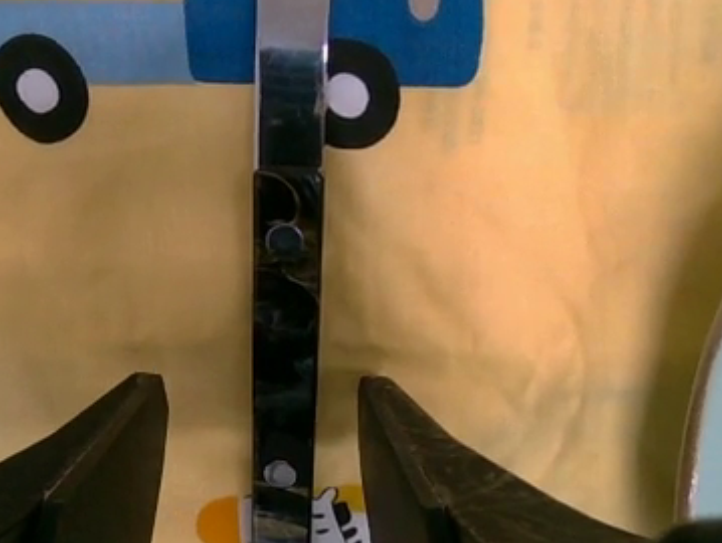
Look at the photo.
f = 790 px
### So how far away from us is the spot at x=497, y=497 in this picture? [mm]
87

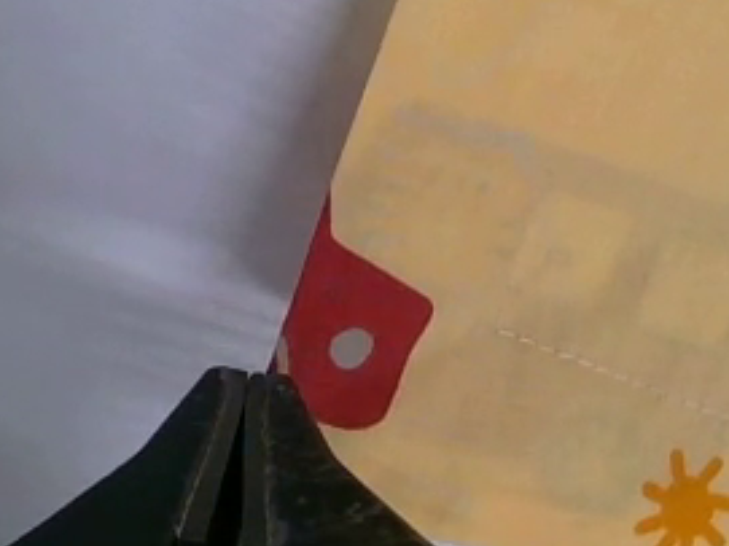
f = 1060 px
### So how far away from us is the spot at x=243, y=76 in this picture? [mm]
161

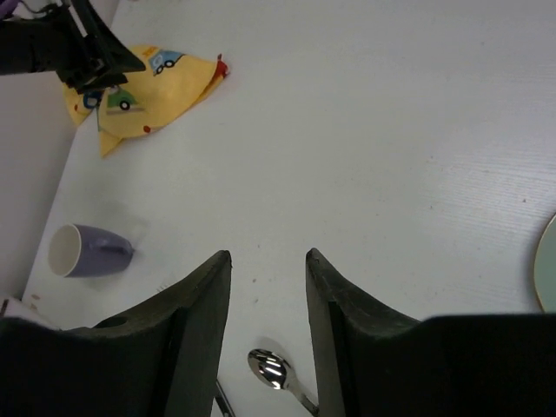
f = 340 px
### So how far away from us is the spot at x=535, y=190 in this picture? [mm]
339

